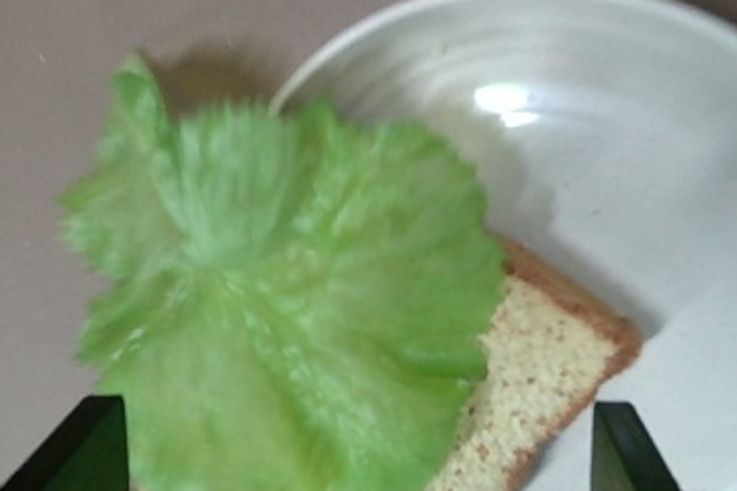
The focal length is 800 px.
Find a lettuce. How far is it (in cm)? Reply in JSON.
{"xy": [285, 330], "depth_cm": 20.9}
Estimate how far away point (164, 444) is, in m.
0.211
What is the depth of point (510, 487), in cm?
23.2
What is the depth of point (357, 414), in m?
0.204
